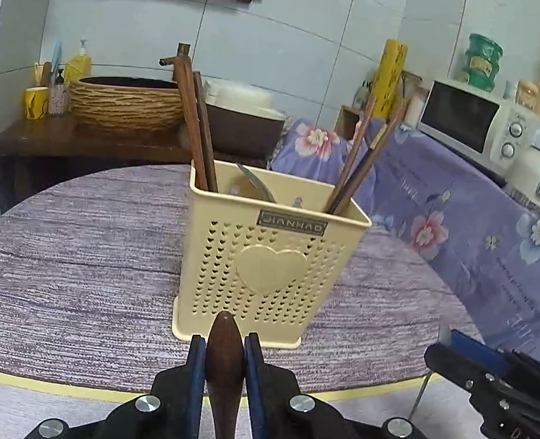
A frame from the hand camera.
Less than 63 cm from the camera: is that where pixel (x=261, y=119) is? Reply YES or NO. NO
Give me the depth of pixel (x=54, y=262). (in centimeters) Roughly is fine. In camera coordinates, pixel (x=54, y=262) has a depth of 31 cm.
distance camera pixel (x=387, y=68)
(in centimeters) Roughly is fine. Measured from the camera, pixel (x=387, y=68) is 115 cm away.
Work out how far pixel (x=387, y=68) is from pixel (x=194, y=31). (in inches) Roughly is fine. As the crow flies, pixel (x=387, y=68) to pixel (x=194, y=31) is 30 in.
